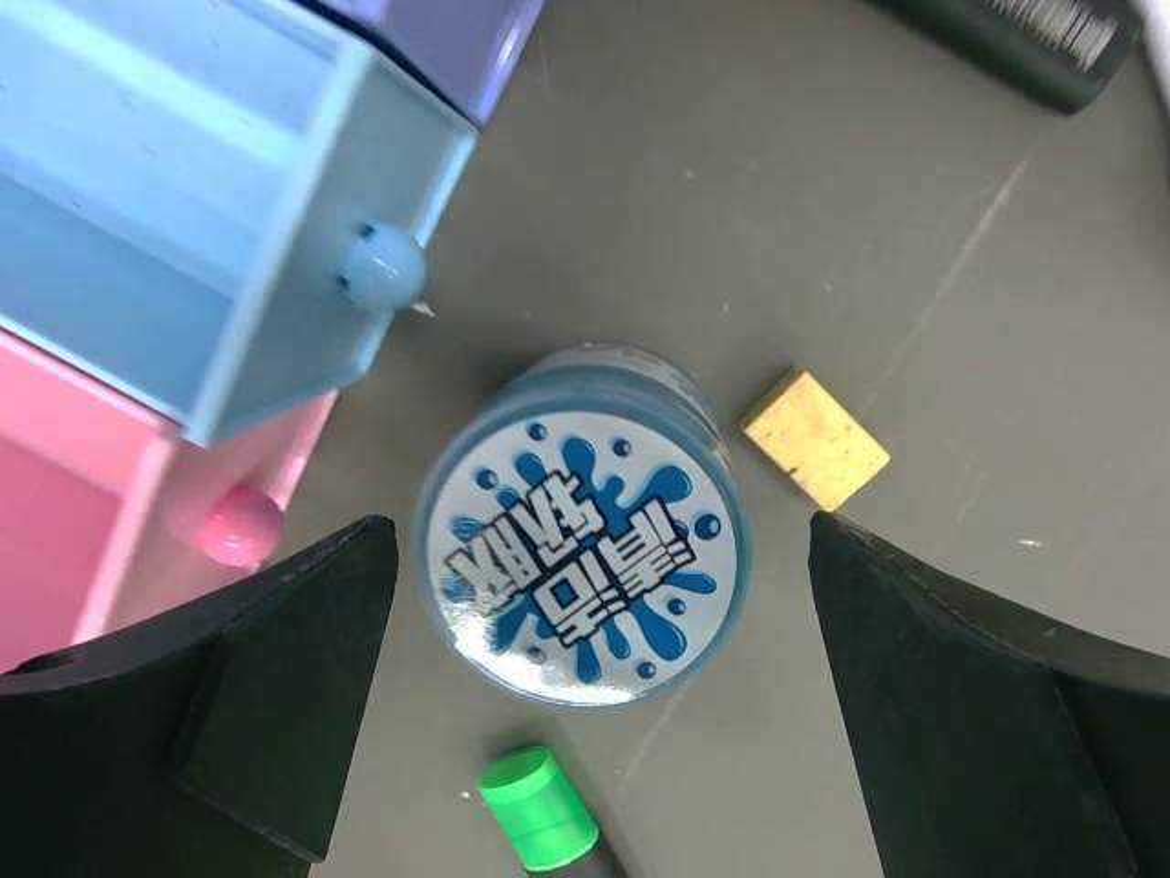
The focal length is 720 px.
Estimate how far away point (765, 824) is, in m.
0.226
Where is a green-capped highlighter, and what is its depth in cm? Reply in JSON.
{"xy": [545, 822], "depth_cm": 21.3}
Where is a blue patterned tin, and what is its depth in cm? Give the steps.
Pixel: (582, 547)
Opposite edges: (422, 584), (732, 481)
Apparent size = sqrt((732 - 422)^2 + (584 - 481)^2) = 327 px
Real size: about 6.2 cm
Depth = focal length * real size / apparent size = 720 * 6.2 / 327 = 13.7 cm
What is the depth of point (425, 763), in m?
0.231
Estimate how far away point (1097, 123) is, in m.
0.169
